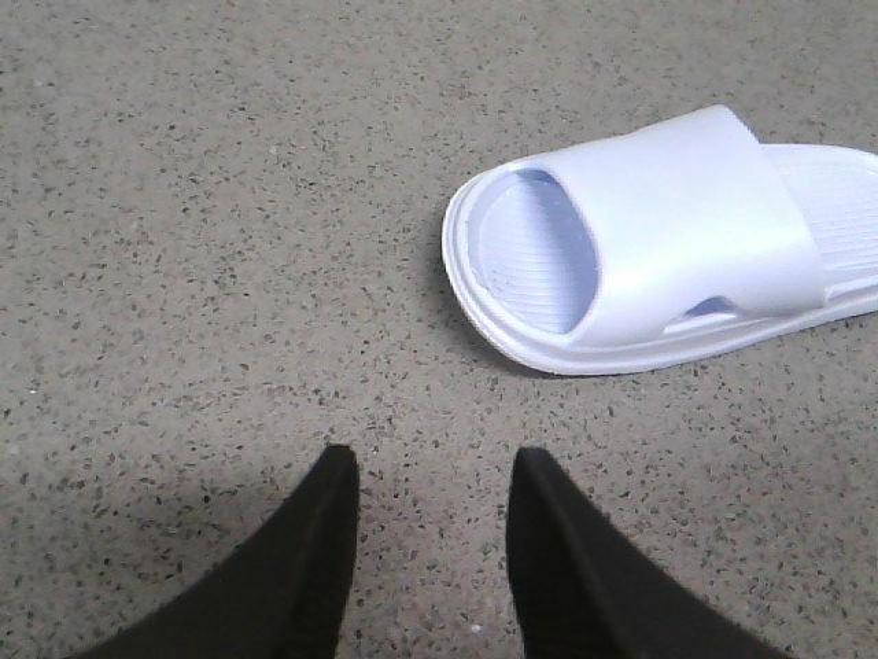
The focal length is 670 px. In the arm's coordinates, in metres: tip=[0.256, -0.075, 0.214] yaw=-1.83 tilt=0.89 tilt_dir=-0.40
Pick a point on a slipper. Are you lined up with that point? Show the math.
Slipper: at (678, 240)
Spot straight below the gripper: (363, 580)
Offset right in the image ~ 0.098 m
Offset up in the image ~ 0.111 m
Image right, in the arm's axes = (cos(yaw), sin(yaw)) = (cos(-1.83), sin(-1.83)) = (-0.256, -0.967)
Image up, in the arm's axes = (-sin(yaw), cos(yaw)) = (0.967, -0.256)
Move = offset right * image right + offset up * image up = 0.098 * (-0.256, -0.967) + 0.111 * (0.967, -0.256) = (0.082, -0.123) m
Goal = tip + move = (0.256, -0.075) + (0.082, -0.123) = (0.338, -0.198) m
Distance to move = sqrt(0.082**2 + (-0.123)**2) = 0.148 m
Lined up (within 0.02 m)? 0.148 >= 0.02, so no
